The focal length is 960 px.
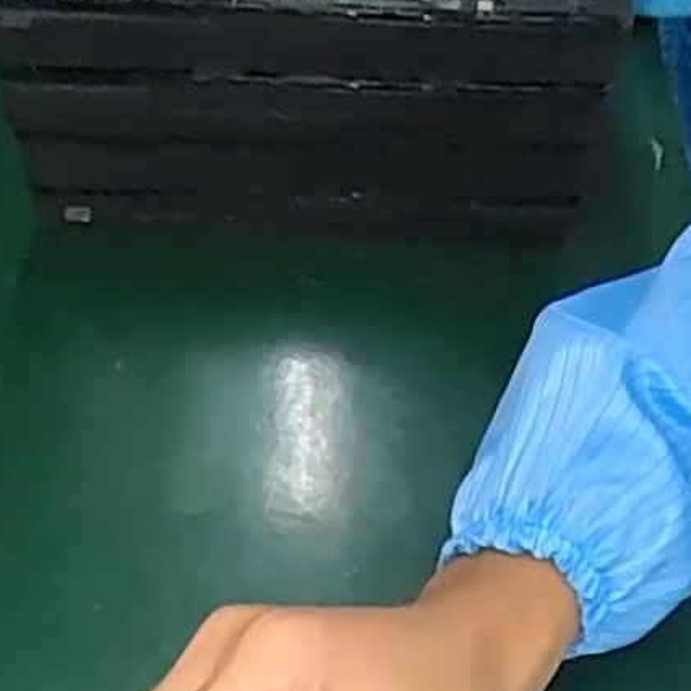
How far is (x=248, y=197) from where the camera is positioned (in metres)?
0.429

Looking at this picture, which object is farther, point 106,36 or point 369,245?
point 369,245

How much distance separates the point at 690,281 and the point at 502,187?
0.099 m

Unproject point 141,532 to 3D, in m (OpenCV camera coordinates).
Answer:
(-0.080, 0.073, 0.367)

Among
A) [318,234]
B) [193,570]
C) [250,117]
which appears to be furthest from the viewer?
[318,234]

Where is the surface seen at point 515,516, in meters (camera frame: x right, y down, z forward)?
(0.052, 0.052, 0.290)

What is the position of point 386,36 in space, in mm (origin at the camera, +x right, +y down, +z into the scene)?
(15, -112, 369)

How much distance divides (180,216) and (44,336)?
81 millimetres

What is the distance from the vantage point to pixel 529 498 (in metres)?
0.290

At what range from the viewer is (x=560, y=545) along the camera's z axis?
27.8 centimetres

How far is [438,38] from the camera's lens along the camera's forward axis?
14.45 inches

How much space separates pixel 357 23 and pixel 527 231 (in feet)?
0.413

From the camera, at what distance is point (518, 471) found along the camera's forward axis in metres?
0.300

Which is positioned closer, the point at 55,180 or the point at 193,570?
the point at 193,570

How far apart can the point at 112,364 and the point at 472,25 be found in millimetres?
196

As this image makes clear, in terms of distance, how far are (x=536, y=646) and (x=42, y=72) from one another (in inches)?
11.37

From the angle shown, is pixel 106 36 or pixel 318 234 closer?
pixel 106 36

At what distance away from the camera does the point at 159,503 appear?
0.374m

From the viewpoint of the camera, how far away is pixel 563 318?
0.334 metres

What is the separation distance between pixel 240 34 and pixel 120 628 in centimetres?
22.6

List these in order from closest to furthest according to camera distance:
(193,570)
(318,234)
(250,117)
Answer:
(193,570), (250,117), (318,234)

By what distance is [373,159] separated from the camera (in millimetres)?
412

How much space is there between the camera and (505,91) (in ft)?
1.243
